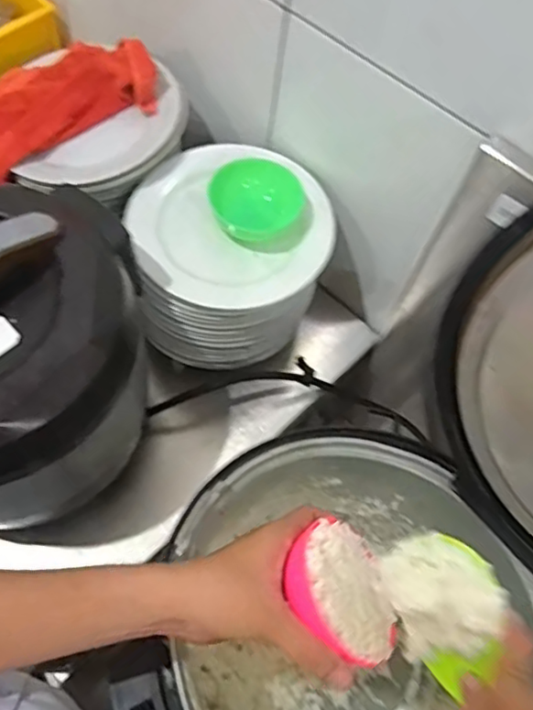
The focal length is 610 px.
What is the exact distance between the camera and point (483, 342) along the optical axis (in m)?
0.520

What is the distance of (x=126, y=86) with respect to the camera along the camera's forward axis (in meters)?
0.693

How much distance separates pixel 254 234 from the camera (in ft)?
2.209

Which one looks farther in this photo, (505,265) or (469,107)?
(469,107)

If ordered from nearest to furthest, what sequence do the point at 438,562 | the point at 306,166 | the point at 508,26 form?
the point at 438,562 → the point at 508,26 → the point at 306,166

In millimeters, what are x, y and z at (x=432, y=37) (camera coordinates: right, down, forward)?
(141, -277, 553)

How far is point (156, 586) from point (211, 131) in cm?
61.7

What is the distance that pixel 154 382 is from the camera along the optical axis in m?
0.754

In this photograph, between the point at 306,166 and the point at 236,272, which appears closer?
the point at 236,272

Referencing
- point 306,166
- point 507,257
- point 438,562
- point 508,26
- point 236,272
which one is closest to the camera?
point 438,562

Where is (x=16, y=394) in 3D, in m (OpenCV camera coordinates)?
(-0.191, 0.030, 0.445)

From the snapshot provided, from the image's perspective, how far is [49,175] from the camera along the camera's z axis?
0.675m

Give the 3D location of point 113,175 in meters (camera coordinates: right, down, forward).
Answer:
(-0.173, -0.198, 0.664)

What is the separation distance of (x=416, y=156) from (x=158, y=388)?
41.4 centimetres

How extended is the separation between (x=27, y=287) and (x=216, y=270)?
0.733 ft

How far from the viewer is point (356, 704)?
29.34 inches

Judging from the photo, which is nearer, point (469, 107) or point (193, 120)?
point (469, 107)

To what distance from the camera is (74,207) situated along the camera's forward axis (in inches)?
21.72

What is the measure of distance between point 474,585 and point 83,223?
42.3 cm

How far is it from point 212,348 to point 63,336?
0.821 feet

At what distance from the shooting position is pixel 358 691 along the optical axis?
75.0 cm

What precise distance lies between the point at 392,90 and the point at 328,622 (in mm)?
576

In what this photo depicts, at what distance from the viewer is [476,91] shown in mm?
579
